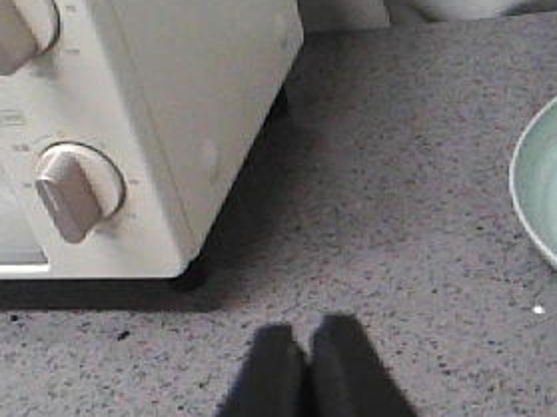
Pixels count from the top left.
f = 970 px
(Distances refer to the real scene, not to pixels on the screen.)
Going straight from the point at 404,326 to the point at 10,212 covers 17.1 centimetres.
The point at 444,212 has a depth from the camera of 44.8 centimetres.
Seen from the camera, the point at 450,184 lies at a depth of 46.4 centimetres.
